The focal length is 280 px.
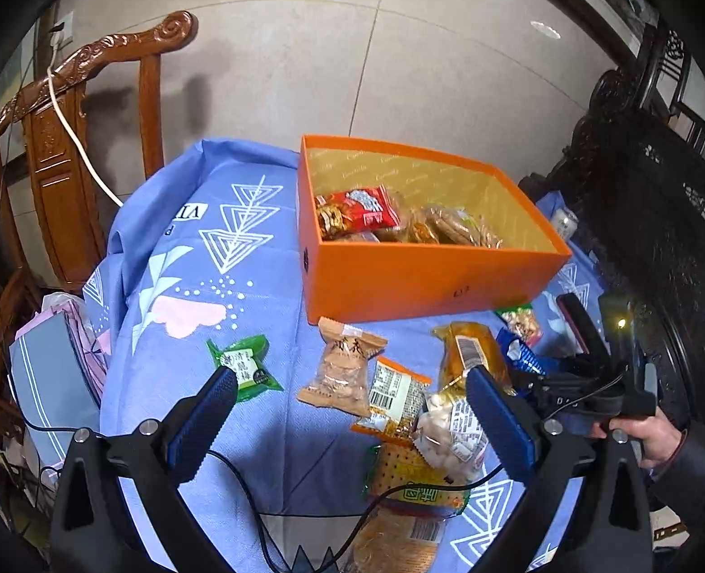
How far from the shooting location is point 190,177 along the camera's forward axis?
1.232ft

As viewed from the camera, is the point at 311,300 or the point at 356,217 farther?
the point at 356,217

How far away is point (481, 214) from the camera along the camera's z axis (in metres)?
0.464

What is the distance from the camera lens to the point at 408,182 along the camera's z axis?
41.5cm

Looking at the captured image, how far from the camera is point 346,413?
0.235m

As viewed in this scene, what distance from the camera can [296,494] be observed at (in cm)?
18.0

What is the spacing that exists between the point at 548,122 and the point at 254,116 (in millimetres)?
627

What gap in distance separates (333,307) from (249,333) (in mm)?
92

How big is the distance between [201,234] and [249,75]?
297 millimetres

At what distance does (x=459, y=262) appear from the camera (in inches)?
9.48

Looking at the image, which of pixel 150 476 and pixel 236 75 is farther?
pixel 236 75

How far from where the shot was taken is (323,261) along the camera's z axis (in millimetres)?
209

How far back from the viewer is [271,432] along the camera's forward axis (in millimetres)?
211

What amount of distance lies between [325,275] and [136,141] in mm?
551

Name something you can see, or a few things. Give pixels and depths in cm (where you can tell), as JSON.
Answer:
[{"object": "orange box", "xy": [414, 275], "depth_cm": 24.4}, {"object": "black cable", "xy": [358, 528]}, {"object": "carved wooden chair", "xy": [63, 143]}, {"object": "yellow corn packet", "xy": [472, 350], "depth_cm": 23.9}]

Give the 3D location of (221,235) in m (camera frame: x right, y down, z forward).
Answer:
(-0.177, -0.070, 0.342)

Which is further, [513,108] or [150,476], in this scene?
[513,108]

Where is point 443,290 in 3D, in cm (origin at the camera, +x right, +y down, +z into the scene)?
(9.3, 0.4, 27.5)
